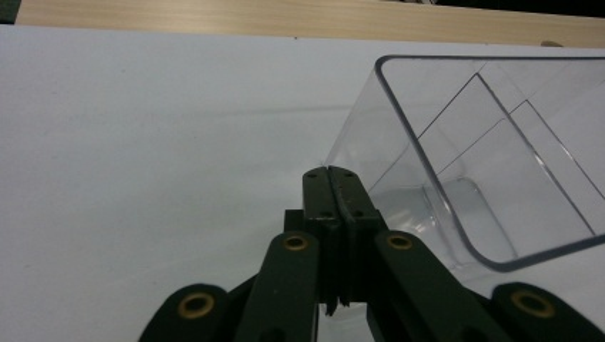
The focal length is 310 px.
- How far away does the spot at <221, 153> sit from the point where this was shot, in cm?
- 17.6 centimetres.
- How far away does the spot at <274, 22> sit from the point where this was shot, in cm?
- 28.5 centimetres.
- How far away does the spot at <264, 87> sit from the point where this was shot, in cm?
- 21.0 centimetres.
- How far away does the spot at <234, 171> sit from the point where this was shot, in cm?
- 17.2 centimetres.
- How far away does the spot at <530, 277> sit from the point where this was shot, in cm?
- 18.3 centimetres.
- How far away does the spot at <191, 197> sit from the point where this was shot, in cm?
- 15.8 centimetres.
